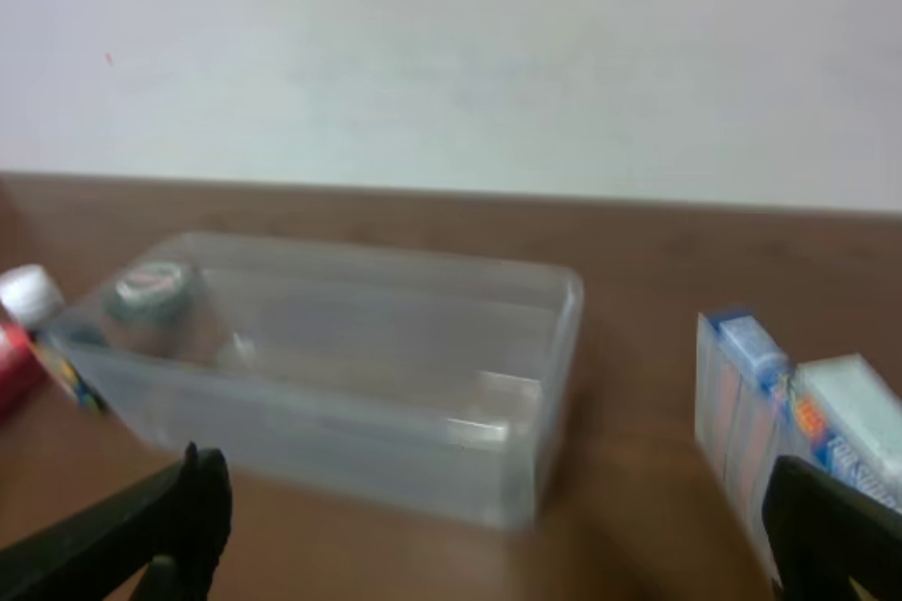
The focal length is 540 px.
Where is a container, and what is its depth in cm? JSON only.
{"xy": [358, 364], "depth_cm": 42.9}
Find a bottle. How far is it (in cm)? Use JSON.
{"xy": [24, 286], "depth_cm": 35.8}
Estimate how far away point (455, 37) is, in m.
0.533
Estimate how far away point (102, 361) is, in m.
0.308
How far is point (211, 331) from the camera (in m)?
0.426
